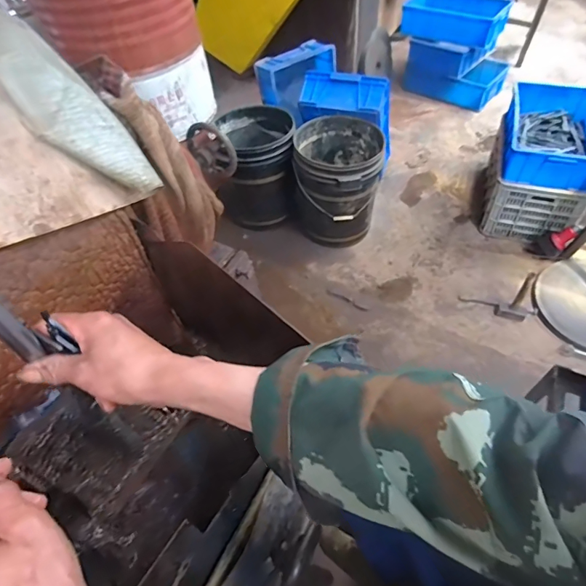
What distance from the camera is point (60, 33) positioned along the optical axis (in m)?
1.545

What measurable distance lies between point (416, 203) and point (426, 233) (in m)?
0.271

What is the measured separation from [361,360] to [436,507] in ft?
0.509

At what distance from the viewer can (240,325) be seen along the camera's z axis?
58.5 centimetres

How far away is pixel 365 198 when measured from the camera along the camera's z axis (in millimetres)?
1743

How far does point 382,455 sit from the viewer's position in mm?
289

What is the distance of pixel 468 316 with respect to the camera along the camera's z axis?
5.359 feet

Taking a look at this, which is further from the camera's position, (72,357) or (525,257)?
(525,257)

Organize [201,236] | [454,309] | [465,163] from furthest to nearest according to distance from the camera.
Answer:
[465,163] > [454,309] > [201,236]

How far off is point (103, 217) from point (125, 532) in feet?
1.345

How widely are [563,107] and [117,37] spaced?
6.299ft

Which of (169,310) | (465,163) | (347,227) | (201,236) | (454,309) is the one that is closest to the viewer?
(169,310)

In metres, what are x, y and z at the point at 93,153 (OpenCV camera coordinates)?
(-0.233, -0.163, 0.503)

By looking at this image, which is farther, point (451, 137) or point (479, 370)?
point (451, 137)

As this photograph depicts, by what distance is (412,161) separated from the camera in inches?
92.93

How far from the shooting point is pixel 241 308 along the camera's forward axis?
0.558 metres

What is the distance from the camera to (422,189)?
2202 millimetres

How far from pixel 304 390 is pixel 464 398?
111mm

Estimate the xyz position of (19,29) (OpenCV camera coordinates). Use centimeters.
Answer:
(-30.4, -29.2, 48.3)

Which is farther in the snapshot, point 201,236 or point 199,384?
point 201,236

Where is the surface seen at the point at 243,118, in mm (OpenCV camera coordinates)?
(-221, -777, 1909)

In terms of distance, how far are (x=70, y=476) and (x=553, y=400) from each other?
0.745m

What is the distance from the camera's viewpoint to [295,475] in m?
0.302
